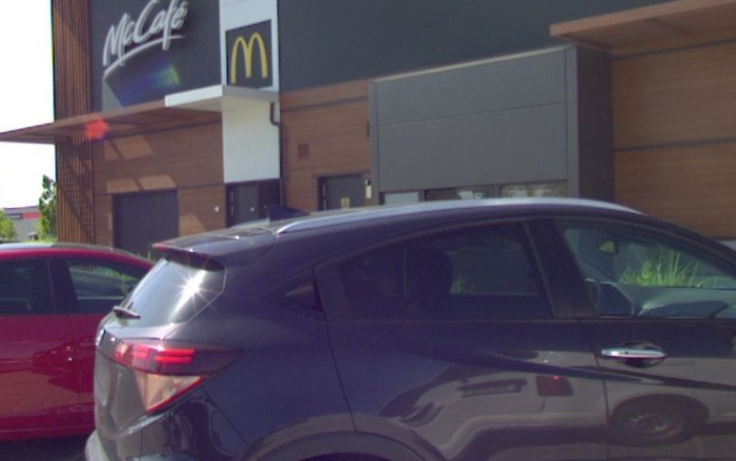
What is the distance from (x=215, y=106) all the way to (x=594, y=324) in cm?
1572

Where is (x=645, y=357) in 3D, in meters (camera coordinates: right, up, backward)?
(1.01, -0.46, -3.82)

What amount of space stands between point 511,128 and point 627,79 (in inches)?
70.0

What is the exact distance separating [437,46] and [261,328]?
46.0ft

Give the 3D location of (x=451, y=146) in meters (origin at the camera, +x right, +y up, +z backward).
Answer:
(1.23, 1.26, -15.38)

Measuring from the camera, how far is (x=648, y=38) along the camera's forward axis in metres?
14.8

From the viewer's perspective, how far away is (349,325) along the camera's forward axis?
11.0 feet

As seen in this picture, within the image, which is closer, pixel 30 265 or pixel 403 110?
pixel 30 265

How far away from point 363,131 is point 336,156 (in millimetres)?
737

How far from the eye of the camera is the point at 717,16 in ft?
44.6

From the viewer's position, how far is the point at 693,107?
14.4 metres

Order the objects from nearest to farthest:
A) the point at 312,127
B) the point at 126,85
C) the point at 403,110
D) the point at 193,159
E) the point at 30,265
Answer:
the point at 30,265
the point at 403,110
the point at 312,127
the point at 193,159
the point at 126,85

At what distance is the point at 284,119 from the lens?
1892 cm

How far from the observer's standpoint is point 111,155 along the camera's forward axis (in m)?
22.3

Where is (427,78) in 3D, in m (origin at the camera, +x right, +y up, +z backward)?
(0.88, 2.33, -15.62)

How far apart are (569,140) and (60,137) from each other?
13481 mm

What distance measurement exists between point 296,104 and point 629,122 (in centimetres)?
647

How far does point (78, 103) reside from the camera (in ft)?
75.4

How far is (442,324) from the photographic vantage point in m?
3.62

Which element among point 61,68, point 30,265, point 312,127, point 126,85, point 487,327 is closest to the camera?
point 487,327

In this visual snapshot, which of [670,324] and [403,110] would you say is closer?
[670,324]

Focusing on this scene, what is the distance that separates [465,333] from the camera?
11.7 ft

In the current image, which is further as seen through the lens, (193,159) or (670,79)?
(193,159)
